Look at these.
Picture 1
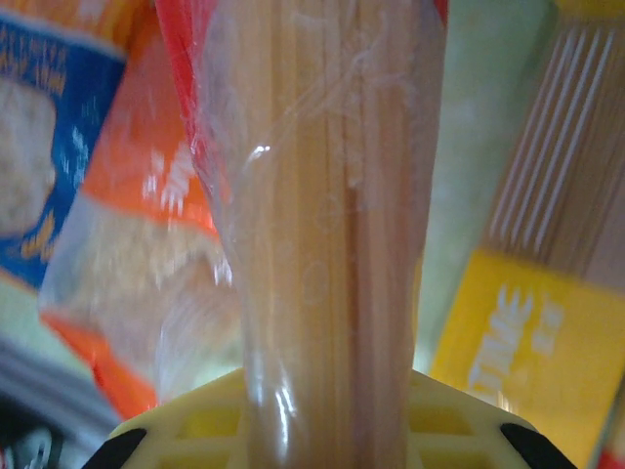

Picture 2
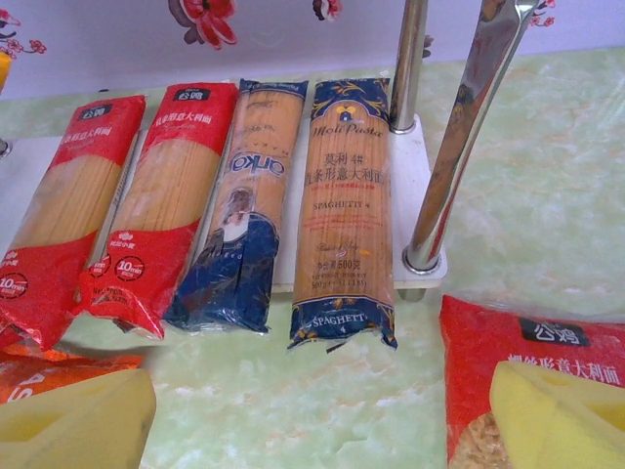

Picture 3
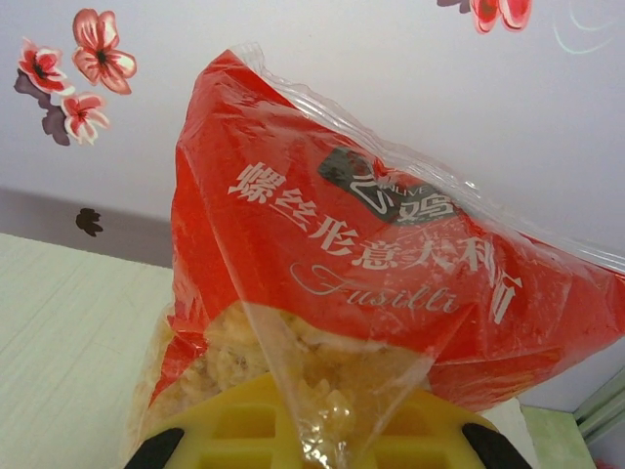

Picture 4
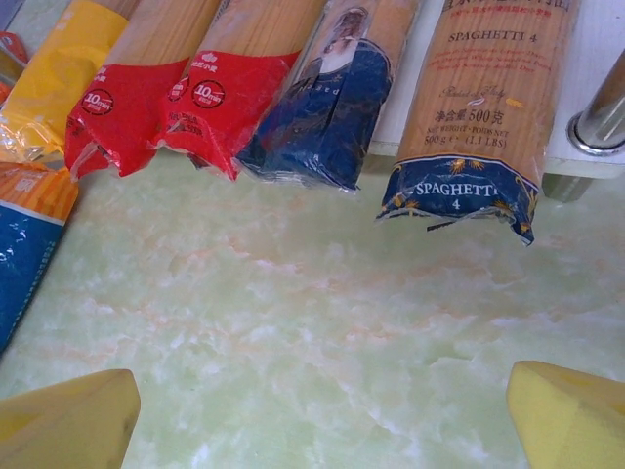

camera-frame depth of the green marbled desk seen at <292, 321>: 11.1 inches
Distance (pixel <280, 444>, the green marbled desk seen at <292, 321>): 3.2 inches
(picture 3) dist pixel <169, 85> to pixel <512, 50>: 11.6 inches
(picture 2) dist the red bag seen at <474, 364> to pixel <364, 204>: 6.0 inches
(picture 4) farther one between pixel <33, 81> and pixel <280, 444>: pixel <33, 81>
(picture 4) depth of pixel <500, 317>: 9.6 inches
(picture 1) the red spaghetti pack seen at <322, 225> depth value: 2.2 inches
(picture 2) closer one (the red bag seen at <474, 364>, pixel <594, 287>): the red bag seen at <474, 364>
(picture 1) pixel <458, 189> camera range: 9.0 inches
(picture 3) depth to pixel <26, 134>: 15.3 inches
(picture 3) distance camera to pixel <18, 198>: 17.3 inches
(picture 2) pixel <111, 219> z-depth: 14.1 inches
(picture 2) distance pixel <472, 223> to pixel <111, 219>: 14.3 inches
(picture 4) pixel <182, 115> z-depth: 9.6 inches
